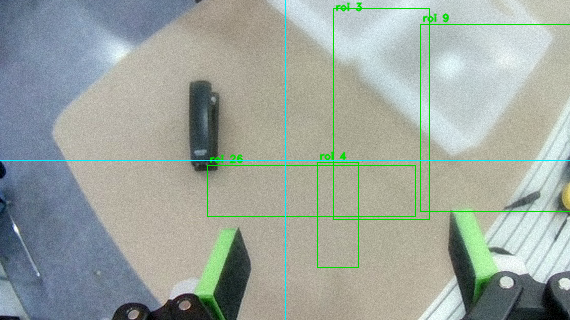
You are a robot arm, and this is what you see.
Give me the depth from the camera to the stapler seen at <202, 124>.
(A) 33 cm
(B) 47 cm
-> B
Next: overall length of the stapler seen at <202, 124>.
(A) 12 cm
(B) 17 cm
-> A
